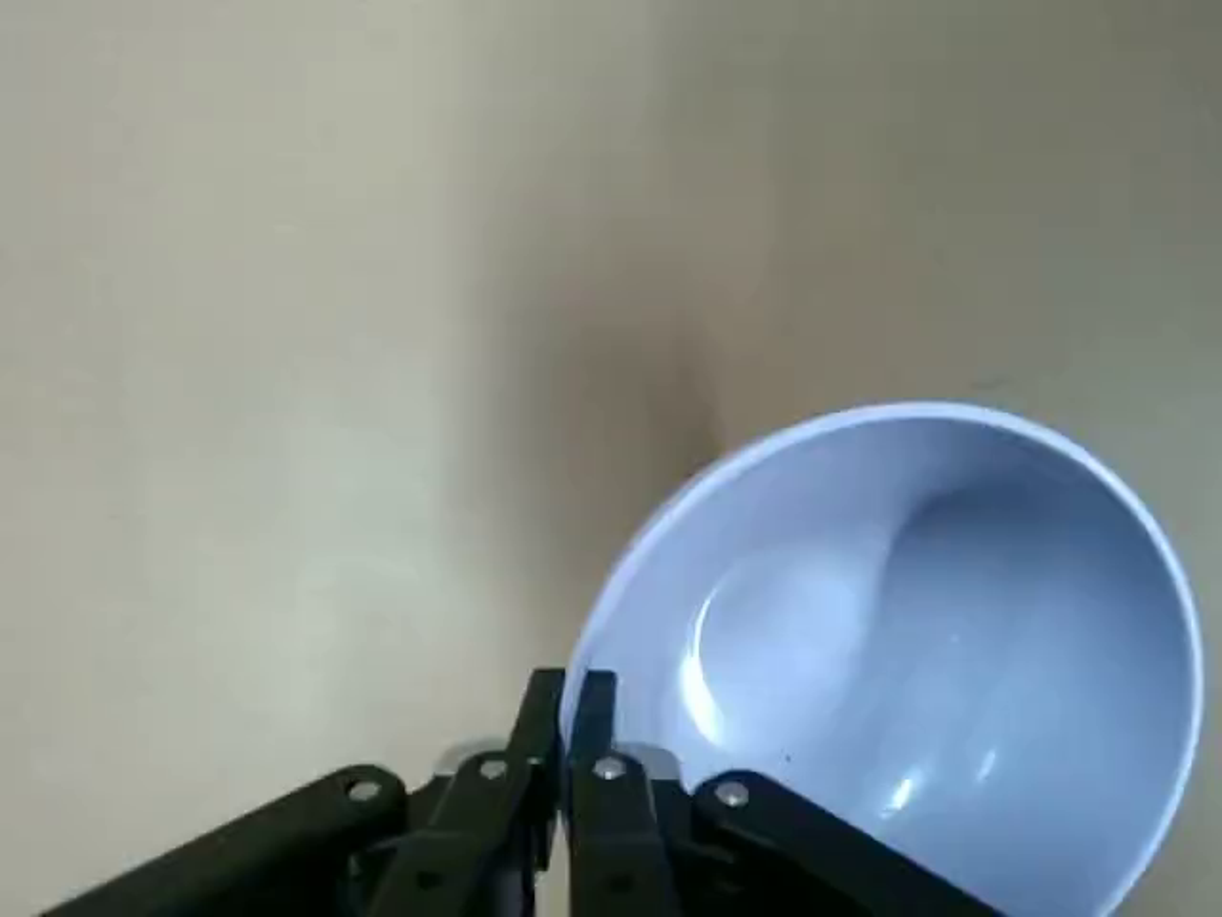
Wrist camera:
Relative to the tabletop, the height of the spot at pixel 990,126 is 0.000 metres.
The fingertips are 0.107 metres off the tabletop.
